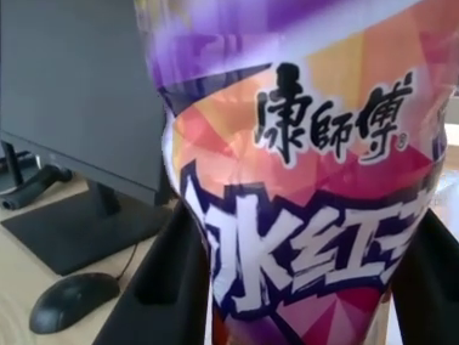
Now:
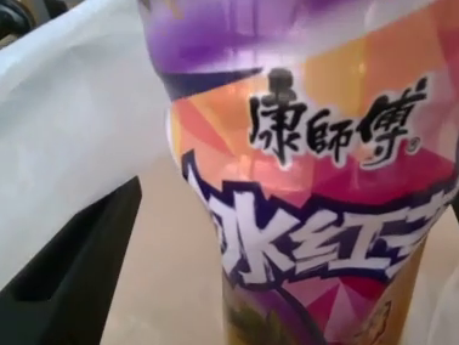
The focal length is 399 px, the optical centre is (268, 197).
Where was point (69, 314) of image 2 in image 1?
on the gripper
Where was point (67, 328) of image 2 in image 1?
on the gripper
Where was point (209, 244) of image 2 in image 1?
out of view
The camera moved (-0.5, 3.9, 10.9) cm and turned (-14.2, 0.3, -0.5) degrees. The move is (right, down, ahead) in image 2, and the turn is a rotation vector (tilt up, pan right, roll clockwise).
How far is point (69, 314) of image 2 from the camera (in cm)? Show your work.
Match in image 1: it moves with the camera, so can't triangulate
Depth ≈ 7.6 cm
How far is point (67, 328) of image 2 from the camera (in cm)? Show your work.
Match in image 1: it moves with the camera, so can't triangulate
Depth ≈ 7.5 cm
